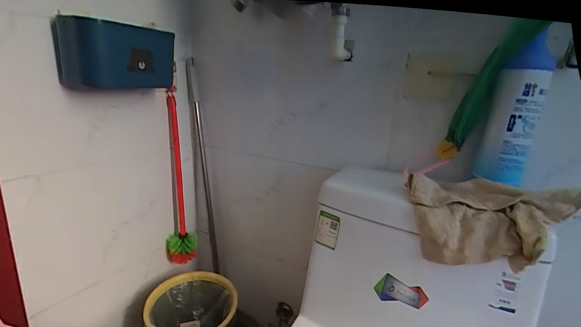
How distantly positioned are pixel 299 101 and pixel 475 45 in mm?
370

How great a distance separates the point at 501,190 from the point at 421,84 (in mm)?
270

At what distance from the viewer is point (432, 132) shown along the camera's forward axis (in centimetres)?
76.2

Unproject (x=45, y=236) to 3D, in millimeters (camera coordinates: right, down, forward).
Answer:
(-546, 162, 687)

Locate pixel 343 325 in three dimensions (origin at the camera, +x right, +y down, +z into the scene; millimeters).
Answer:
(101, 307, 585)

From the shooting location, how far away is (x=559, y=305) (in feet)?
1.990

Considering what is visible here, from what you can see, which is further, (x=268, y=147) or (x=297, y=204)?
(x=268, y=147)

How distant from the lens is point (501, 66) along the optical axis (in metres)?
0.488

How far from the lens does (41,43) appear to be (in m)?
0.617

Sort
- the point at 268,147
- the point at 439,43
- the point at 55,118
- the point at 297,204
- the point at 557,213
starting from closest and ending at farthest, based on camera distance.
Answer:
the point at 557,213, the point at 439,43, the point at 55,118, the point at 297,204, the point at 268,147

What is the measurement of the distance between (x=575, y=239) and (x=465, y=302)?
282mm

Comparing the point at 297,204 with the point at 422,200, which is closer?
the point at 422,200

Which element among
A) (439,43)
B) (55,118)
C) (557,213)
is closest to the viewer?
(557,213)

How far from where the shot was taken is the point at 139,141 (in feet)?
2.465

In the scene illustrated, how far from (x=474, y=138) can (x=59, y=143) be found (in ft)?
2.795

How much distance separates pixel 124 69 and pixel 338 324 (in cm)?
64.6

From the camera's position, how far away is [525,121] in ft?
1.608

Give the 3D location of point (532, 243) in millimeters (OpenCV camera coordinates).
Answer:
(314, 103, 400)

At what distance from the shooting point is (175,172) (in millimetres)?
896

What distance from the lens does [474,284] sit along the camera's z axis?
46.7 cm

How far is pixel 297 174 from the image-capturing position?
2.762 ft

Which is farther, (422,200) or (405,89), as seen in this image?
(405,89)

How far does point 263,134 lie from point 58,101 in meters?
0.546
